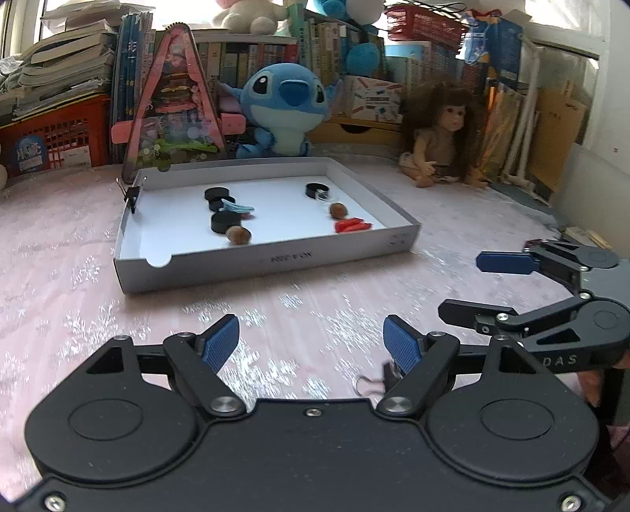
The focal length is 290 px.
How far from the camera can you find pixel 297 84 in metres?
0.40

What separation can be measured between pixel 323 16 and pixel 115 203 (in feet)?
1.82

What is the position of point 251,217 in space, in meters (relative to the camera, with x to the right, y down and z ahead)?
(-0.072, -0.035, 0.336)

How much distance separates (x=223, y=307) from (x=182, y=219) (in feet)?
0.48

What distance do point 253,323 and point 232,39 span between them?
515 mm

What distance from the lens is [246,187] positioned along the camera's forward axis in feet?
1.34

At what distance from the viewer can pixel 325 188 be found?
0.42 metres

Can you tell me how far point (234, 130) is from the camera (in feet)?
1.47

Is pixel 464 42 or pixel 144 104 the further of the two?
pixel 464 42

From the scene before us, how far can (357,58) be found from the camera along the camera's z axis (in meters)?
0.52

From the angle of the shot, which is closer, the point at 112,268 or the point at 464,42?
the point at 112,268

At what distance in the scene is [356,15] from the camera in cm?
50.6

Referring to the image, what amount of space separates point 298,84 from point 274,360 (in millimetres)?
394

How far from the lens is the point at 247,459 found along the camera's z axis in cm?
4.3

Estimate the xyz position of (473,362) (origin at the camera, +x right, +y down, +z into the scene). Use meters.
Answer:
(0.055, 0.040, 0.085)

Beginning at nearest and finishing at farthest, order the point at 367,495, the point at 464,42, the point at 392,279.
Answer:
the point at 367,495 < the point at 392,279 < the point at 464,42

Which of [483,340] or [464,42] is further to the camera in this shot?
[464,42]

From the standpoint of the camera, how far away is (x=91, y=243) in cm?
24.9

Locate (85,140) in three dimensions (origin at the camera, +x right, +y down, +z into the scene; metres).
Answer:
(-0.417, -0.197, 0.391)

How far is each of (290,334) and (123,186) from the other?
0.35m

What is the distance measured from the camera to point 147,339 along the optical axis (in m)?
0.18

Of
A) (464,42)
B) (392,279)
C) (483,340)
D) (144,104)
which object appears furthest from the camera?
(464,42)

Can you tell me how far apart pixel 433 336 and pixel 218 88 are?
1.731 feet
